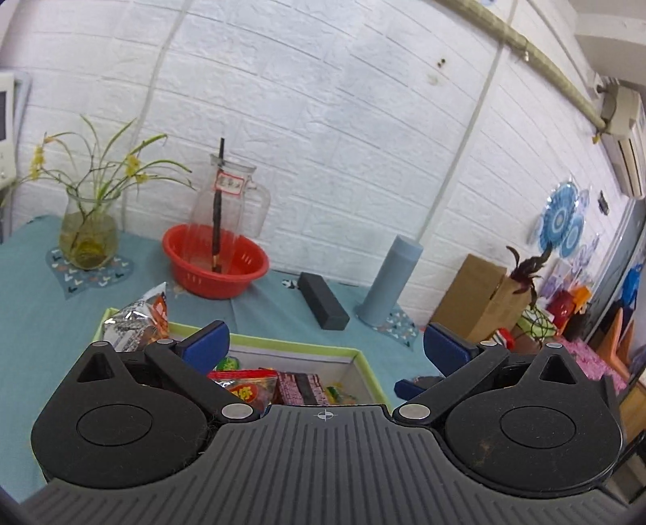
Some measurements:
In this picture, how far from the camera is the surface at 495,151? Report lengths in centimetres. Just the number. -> 70.7
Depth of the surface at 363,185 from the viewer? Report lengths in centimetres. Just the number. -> 63.4
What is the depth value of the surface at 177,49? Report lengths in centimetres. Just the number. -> 38.8
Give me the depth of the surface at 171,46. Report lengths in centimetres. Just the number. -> 38.0
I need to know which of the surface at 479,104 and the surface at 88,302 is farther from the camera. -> surface at 479,104
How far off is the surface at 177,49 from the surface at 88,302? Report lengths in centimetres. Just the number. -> 43.6
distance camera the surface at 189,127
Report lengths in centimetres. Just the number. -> 46.5
